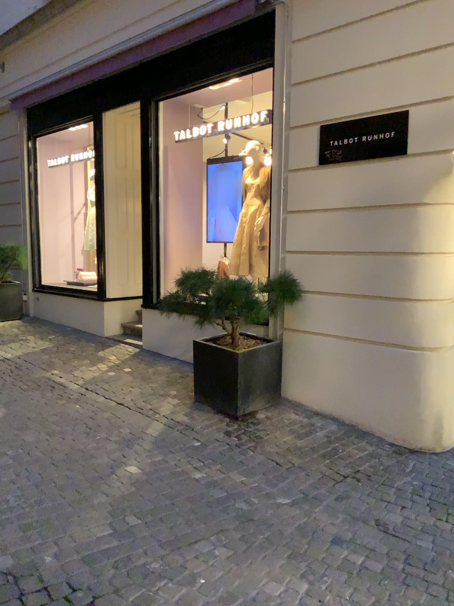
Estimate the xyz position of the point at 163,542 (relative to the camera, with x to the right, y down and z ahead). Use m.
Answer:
(-0.31, 1.22, 2.49)

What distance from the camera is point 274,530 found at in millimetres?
2701

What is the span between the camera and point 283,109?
4680 mm

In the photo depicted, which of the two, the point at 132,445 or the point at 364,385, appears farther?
the point at 364,385

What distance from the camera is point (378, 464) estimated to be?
12.0 ft

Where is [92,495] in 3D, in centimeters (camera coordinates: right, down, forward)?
(-77, 115, 289)

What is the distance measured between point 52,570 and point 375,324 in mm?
2999

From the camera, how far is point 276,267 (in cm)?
477

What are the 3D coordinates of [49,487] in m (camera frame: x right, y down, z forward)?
(-1.03, 1.12, 2.93)

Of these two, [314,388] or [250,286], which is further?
[314,388]

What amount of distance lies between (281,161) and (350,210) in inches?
34.5

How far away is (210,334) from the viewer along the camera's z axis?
15.3ft

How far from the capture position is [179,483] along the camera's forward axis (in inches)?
124

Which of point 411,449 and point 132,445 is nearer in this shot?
point 132,445

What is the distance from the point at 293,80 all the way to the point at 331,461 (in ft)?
10.9

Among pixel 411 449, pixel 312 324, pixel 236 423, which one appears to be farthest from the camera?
pixel 312 324

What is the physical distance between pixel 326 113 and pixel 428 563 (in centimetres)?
348

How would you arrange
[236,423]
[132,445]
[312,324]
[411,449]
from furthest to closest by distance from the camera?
[312,324] > [236,423] > [411,449] > [132,445]

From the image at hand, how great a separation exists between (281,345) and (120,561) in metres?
2.82

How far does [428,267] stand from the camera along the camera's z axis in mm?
3881

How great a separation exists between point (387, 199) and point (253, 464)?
2.32 m

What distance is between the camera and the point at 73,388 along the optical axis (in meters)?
4.89

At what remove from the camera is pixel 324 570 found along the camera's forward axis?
238cm
